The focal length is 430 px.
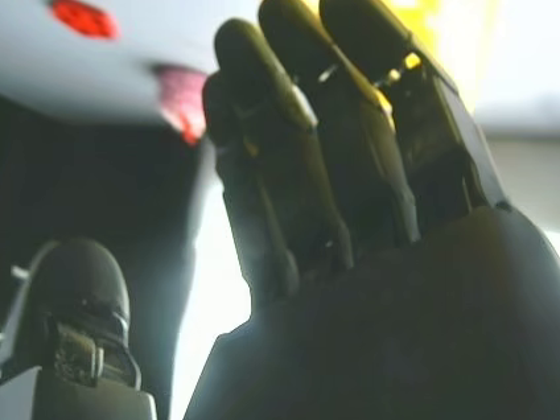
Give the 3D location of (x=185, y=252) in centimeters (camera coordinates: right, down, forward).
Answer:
(-13.3, 6.0, 61.8)

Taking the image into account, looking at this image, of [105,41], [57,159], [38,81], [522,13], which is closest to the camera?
[522,13]

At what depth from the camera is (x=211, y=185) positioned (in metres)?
0.62

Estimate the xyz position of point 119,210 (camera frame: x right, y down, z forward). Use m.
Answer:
(-0.253, 0.001, 0.697)

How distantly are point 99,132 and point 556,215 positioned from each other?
677mm

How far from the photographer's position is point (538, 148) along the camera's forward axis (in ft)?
1.51

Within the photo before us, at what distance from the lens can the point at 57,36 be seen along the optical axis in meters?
0.43

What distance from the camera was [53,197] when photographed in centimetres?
76.2

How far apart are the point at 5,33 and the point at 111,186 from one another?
0.30 metres

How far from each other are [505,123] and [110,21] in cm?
38.5

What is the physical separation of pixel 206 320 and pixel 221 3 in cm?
39.9

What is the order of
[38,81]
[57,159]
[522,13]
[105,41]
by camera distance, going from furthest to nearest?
[57,159] → [38,81] → [105,41] → [522,13]

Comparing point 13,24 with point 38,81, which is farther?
point 38,81

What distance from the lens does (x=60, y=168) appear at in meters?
0.77

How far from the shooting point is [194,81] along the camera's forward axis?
0.45m

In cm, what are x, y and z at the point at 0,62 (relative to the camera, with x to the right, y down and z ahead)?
(-33.6, -17.8, 53.0)

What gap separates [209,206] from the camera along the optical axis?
0.61 metres

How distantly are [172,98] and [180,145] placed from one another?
21.9 centimetres

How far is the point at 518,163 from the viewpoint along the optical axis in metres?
0.47

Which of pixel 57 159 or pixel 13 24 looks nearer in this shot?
pixel 13 24

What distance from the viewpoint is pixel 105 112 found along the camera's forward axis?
655 millimetres

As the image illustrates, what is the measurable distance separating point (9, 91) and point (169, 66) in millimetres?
342
